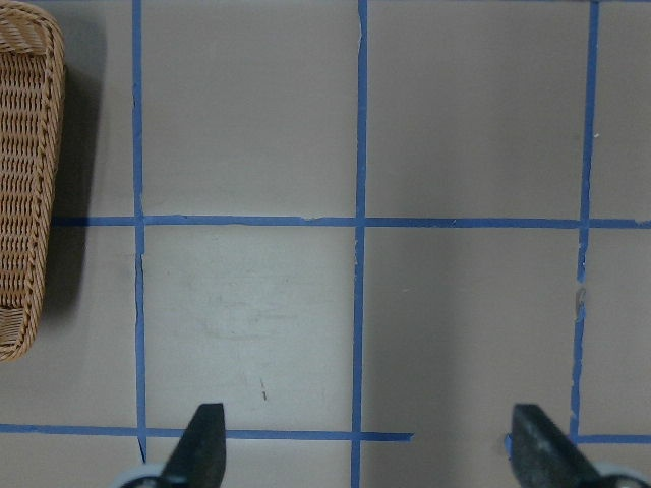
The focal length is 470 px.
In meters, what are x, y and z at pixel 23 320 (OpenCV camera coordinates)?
(-0.291, 0.072, 0.449)

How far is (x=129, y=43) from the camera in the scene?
500 mm

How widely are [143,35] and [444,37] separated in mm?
317

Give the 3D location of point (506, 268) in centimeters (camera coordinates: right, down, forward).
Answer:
(19.2, 2.5, 50.9)

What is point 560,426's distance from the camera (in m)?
0.52

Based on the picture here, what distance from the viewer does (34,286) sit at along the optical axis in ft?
1.46

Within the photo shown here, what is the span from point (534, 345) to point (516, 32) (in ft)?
1.10

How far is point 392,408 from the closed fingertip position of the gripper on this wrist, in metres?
0.39

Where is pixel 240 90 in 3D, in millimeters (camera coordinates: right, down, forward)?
(-93, -165, 502)

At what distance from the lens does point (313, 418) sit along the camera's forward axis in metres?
0.52

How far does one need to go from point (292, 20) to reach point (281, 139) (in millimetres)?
124

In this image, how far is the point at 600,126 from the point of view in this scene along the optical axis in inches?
19.60

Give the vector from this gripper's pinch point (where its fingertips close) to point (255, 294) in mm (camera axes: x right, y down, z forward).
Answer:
(-92, -5, 355)

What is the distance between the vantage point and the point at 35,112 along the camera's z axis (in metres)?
0.49

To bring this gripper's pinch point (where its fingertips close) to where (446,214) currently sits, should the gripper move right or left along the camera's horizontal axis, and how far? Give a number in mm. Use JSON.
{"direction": "right", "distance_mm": 114}

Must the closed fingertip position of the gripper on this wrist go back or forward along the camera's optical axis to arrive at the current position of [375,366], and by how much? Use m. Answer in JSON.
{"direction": "forward", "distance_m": 0.358}

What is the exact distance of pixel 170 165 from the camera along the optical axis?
1.667 ft

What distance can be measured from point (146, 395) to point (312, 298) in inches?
8.47

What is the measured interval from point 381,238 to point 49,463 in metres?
0.45

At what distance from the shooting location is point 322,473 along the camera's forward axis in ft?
1.73

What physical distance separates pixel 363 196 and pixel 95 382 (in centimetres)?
36.2

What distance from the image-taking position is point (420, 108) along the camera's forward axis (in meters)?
0.50
